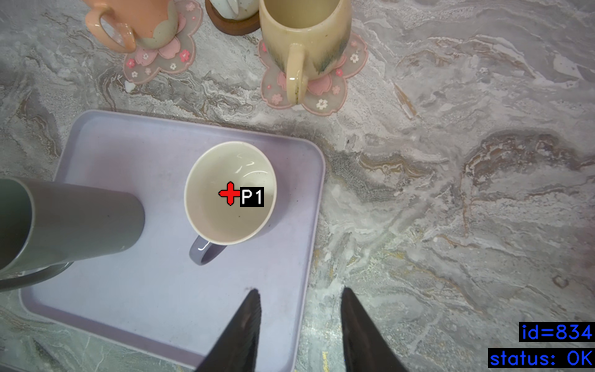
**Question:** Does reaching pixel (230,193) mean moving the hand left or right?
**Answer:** Left.

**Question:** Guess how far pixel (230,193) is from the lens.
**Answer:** 0.258 m.

